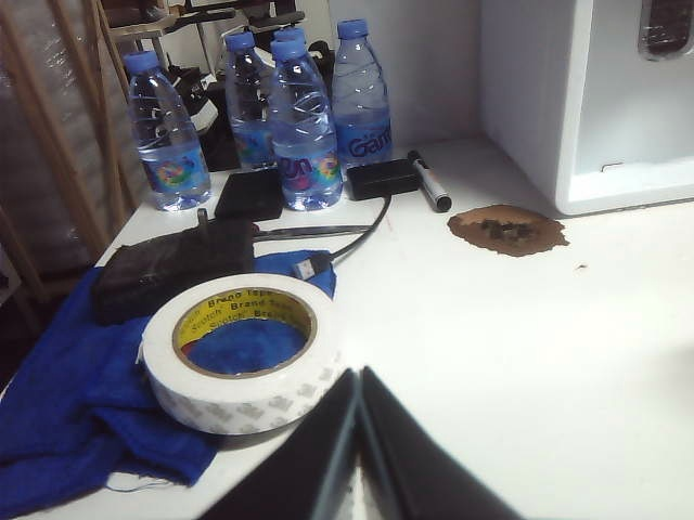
Operator: the tape roll broader than 6 cm
True or false?
Robot: True.
Operator: Could you tell me how far apart the tape roll near <210, 401> and the blue cloth near <82, 419> really are?
Robot: 9.1 cm.
Operator: I want to know how far the blue cloth near <82, 419> is from the camera.
Robot: 29.0 cm.
